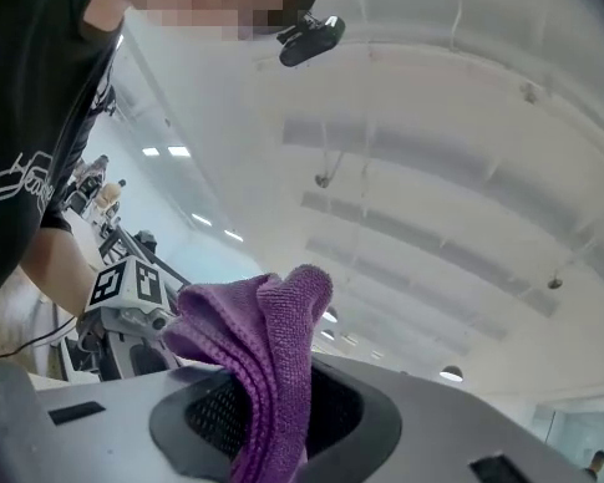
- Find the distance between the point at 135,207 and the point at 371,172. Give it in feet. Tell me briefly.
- Roughly 23.2 feet in a straight line.
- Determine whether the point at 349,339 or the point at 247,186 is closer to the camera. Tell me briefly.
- That's the point at 247,186.
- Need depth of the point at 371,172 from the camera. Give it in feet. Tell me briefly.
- The point at 371,172 sits about 9.4 feet away.
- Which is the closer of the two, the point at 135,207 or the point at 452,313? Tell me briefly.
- I'd say the point at 452,313.
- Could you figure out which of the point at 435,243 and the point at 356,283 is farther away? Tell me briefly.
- The point at 356,283 lies farther out.
